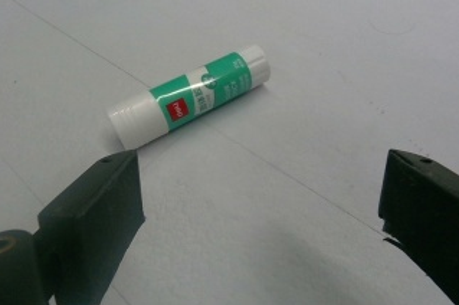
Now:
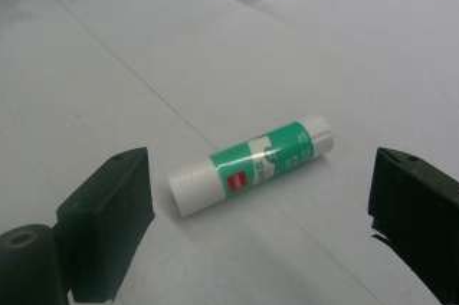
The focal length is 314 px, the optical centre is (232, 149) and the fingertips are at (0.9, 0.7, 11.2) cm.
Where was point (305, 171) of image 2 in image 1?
[246, 100]
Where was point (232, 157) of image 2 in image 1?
[171, 89]
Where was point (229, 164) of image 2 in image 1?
[169, 95]
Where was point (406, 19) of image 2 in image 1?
out of view
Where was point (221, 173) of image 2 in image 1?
[161, 103]
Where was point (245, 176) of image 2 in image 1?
[185, 103]
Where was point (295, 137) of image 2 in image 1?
[231, 64]
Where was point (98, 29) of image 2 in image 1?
[33, 5]
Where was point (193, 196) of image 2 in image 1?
[136, 129]
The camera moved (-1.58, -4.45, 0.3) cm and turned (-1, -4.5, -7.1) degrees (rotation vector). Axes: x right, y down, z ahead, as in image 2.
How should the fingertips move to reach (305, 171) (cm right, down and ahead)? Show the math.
Same point in image 1: (246, 100)
Lens distortion: small
With the camera's turn undone = (246, 100) rotated by (1, 4.5, 7.1) degrees = (277, 98)
Parallax in y = 98 − 171 = -73 px
Pixels from centre = 98 − 149 = -51 px
Depth = (focal length × move down − pixels from centre × move ahead) / parallax = (314 × (-4.45) − (-51) × 0.3) / (-73) = (-1397.3 − (-15.3)) / (-73) = -1382 / (-73) = 18.9 cm
Right of the camera = (x − centre x) × depth / focal length = (305 − 232) × 18.9 / 314 = 4.4 cm
Down from the camera = (y − centre y) × depth / focal length = (171 − 149) × 18.9 / 314 = 1.3 cm
Offset = (right, down, depth) − fingertips = (4.4, 1.3, 18.9) − (0.9, 0.7, 11.2) = (3.5, 0.6, 7.7) cm
Is that point where the fingertips would close? no
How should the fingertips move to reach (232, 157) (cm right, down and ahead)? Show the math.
Same point in image 1: (171, 89)
Lens distortion: small
With the camera's turn undone = (171, 89) rotated by (1, 4.5, 7.1) degrees = (204, 78)
Parallax in y = 78 − 157 = -79 px
Pixels from centre = 78 − 149 = -71 px
Depth = (focal length × move down − pixels from centre × move ahead) / parallax = (314 × (-4.45) − (-71) × 0.3) / (-79) = (-1397.3 − (-21.3)) / (-79) = -1376 / (-79) = 17.4 cm
Right of the camera = (x − centre x) × depth / focal length = (232 − 232) × 17.4 / 314 = 0.0 cm
Down from the camera = (y − centre y) × depth / focal length = (157 − 149) × 17.4 / 314 = 0.4 cm
Offset = (right, down, depth) − fingertips = (0.0, 0.4, 17.4) − (0.9, 0.7, 11.2) = (-0.9, -0.3, 6.2) cm
Is that point where the fingertips would close? no
